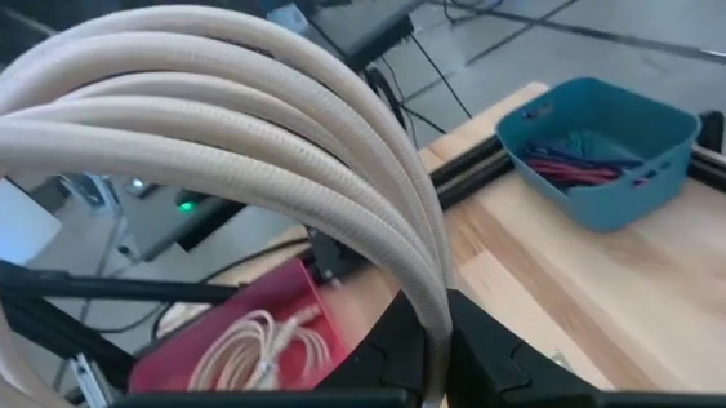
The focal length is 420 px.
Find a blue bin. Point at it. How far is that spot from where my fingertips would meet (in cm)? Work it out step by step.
Where the fingertips would meet: pixel (430, 305), depth ≈ 10.9 cm
Blue bin: pixel (627, 127), depth ≈ 51.7 cm
Forward = object depth − fingertip depth = 51.7 − 10.9 = 40.8 cm
Right of the fingertips ≈ 28.3 cm
Down from the fingertips ≈ -15.0 cm
Straight-line distance = √(forward² + right² + down²) = √(40.8² + 28.3² + (-15.0)²) = 51.9 cm
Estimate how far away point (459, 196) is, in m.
0.61
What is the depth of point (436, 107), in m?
2.87
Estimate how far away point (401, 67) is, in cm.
379.4
